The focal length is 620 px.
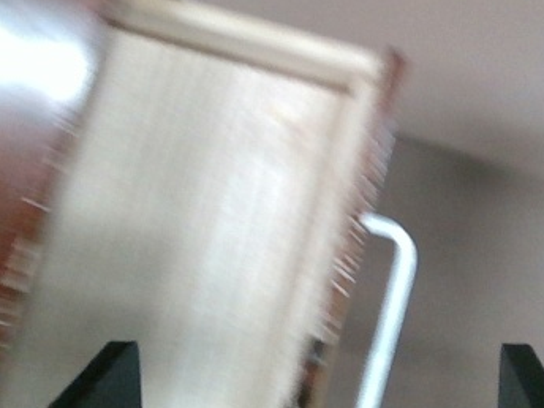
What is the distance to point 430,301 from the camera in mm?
457

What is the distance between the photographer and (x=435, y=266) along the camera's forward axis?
457 millimetres

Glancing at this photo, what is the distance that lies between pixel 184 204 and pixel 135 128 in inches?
1.89

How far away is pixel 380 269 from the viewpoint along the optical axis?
46.2cm

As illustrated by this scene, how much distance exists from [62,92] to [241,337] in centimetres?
15.8

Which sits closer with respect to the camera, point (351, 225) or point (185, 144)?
point (351, 225)

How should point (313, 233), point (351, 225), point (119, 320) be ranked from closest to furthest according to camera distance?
point (351, 225) < point (313, 233) < point (119, 320)

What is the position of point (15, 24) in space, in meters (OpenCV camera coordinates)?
(-0.110, -0.078, 0.275)

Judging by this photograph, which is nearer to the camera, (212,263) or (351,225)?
(351,225)

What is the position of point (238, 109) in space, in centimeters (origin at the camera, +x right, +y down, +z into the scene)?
(-1.9, -5.3, 34.6)

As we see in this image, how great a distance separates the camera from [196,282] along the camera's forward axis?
0.34 metres

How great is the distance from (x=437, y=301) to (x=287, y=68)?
22.2cm

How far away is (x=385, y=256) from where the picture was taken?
462 millimetres

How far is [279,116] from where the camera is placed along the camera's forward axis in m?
0.35

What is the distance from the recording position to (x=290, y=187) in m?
0.34

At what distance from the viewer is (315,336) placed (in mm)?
280

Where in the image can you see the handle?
(377, 367)

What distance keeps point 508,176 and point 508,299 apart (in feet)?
0.31
